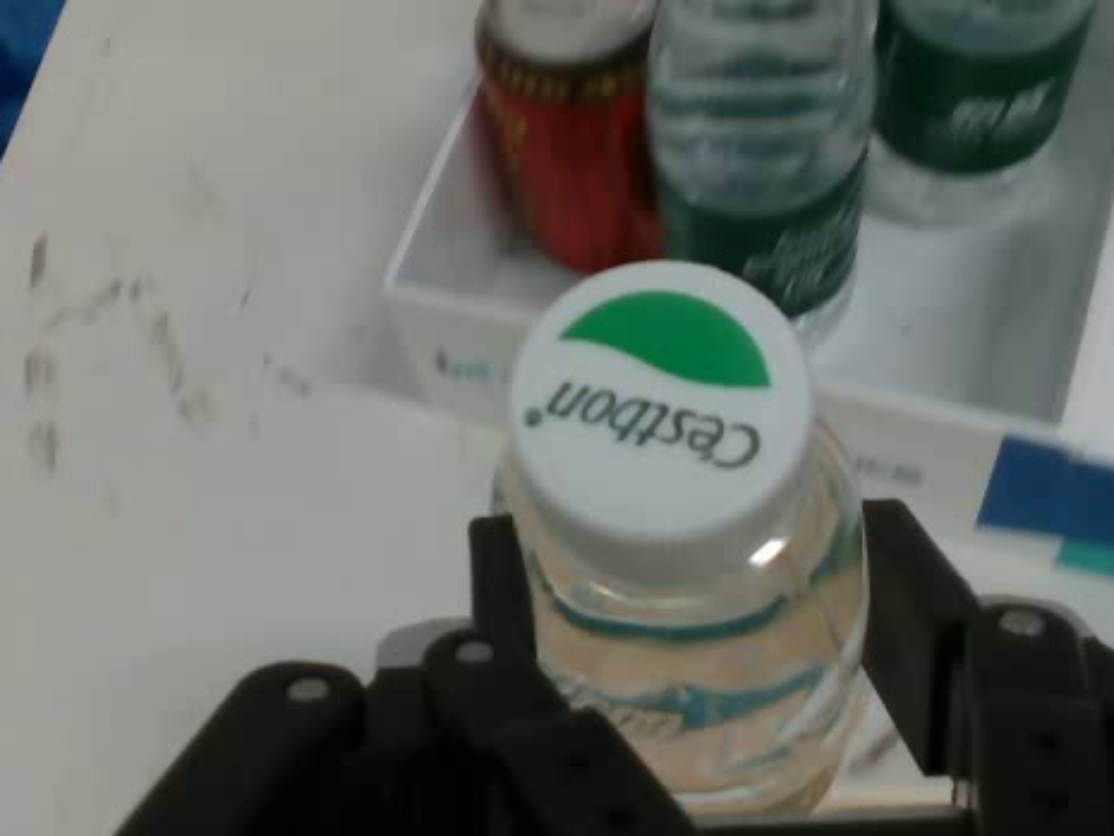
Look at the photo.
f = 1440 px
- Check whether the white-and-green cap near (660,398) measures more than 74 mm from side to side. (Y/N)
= N
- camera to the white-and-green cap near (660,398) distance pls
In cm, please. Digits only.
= 16.1
